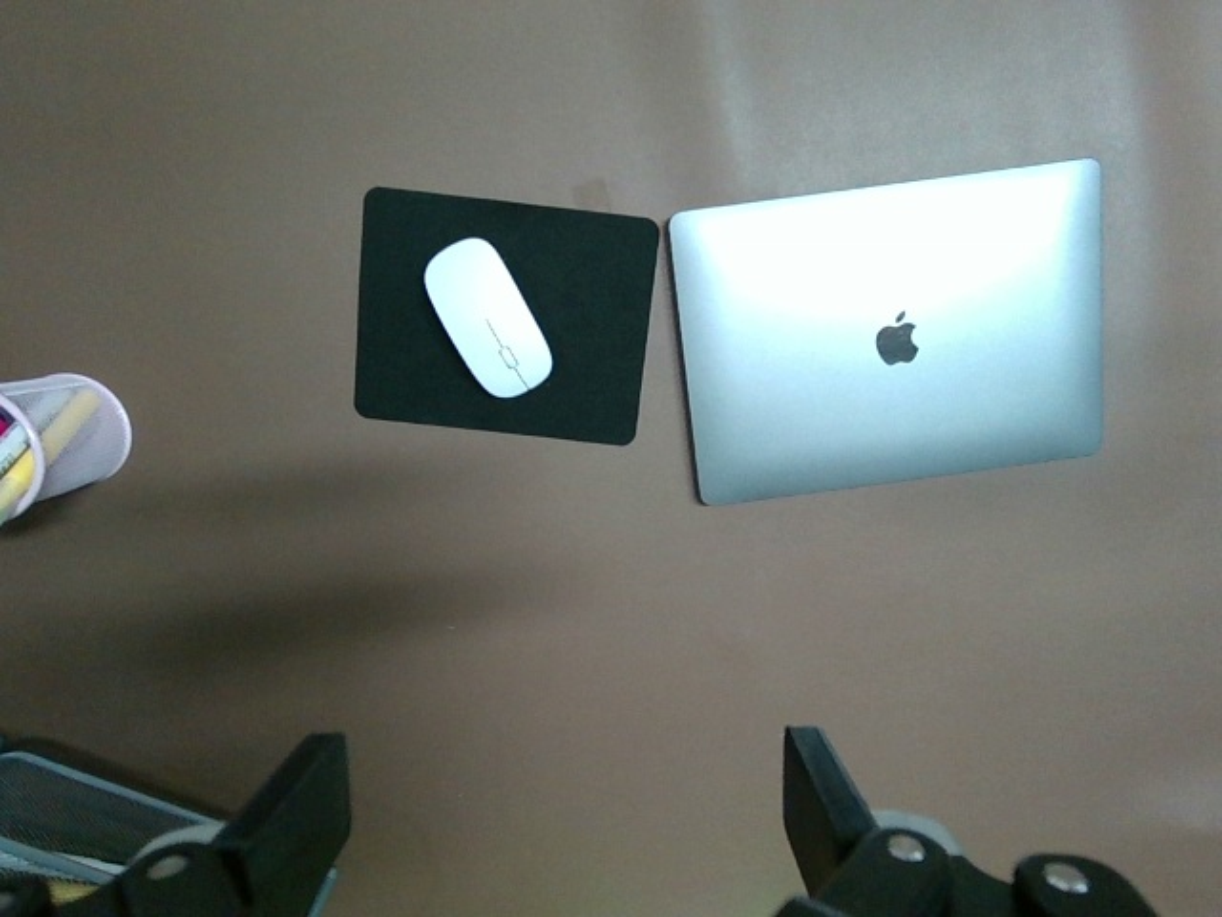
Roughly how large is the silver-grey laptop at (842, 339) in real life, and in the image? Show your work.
Actual span ≈ 30.3 cm
Opposite edges: (684, 360), (1101, 306)
Span in pixels = √((1101 − 684)² + (360 − 306)²) = 420 px
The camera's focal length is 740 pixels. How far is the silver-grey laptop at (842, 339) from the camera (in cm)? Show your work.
Depth = focal length × actual span ÷ span in pixels = 740 × 30.3 ÷ 420 = 53.4 cm
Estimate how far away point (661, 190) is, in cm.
51.1
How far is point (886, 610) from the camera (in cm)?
57.6
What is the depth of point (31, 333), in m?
0.522
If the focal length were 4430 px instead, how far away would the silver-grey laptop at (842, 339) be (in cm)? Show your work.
Depth = focal length × actual span ÷ span in pixels = 4430 × 30.3 ÷ 420 = 319.6 cm
